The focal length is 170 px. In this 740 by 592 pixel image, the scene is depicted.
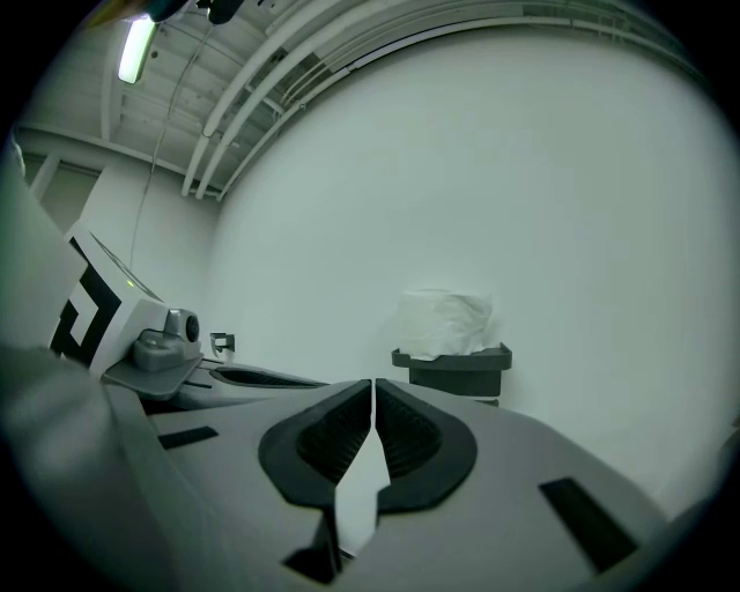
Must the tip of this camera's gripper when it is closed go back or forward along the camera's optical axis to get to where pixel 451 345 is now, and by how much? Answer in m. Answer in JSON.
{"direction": "forward", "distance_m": 0.112}

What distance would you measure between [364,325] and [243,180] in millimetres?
1842

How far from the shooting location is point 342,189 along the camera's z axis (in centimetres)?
49.9

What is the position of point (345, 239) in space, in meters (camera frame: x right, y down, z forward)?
(-0.070, -0.147, 0.460)

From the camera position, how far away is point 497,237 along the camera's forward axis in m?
0.274

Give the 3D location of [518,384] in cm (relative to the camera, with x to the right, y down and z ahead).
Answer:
(25.2, 15.5, 22.6)

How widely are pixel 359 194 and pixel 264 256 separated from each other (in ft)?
1.710

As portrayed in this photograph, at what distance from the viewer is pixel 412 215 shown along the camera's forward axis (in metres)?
0.368

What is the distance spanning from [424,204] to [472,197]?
0.103 meters

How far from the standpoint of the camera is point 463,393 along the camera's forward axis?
262 millimetres

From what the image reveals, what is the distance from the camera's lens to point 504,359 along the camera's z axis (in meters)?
0.181

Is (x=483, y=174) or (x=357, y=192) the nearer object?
(x=483, y=174)

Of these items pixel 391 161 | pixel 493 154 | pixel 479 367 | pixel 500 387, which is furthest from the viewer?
pixel 391 161

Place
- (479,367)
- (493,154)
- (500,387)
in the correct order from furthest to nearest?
1. (493,154)
2. (500,387)
3. (479,367)

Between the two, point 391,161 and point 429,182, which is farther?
point 391,161

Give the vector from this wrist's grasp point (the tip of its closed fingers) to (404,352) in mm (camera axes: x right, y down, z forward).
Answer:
(56, 34, 145)

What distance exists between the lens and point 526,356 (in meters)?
0.227

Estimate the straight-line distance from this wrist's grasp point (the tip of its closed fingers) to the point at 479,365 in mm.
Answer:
174

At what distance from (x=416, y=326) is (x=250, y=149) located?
2.099m

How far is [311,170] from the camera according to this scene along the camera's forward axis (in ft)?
2.036

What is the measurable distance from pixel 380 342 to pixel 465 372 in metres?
0.178

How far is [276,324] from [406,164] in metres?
0.653

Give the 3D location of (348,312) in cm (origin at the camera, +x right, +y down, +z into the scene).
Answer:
(-5.5, 4.6, 42.3)

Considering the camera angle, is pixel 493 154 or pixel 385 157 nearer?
pixel 493 154

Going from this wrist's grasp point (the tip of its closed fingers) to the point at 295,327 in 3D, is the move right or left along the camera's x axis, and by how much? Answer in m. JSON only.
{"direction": "left", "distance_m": 0.233}

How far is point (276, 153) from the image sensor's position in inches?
36.24

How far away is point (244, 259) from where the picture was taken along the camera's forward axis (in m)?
0.839
